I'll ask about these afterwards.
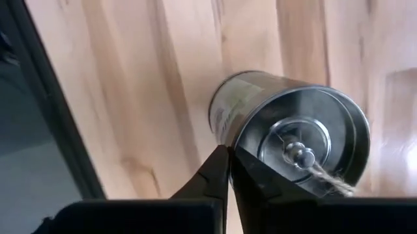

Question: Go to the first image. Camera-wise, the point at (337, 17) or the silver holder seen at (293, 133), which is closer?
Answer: silver holder seen at (293, 133)

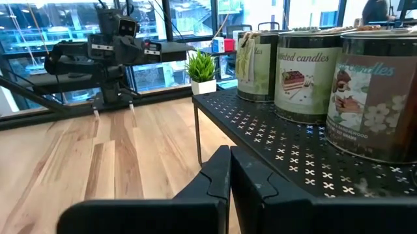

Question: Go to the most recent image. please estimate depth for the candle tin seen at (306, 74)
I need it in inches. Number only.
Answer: 8

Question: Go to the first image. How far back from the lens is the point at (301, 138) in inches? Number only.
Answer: 4

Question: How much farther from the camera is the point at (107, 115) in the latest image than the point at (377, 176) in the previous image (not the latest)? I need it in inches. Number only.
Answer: 17

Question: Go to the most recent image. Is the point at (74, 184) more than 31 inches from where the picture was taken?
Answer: no

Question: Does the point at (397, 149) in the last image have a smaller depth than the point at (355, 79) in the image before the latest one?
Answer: yes

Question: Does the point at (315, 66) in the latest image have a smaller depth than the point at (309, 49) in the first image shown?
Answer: no

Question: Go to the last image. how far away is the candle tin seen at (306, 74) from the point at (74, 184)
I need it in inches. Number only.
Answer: 16

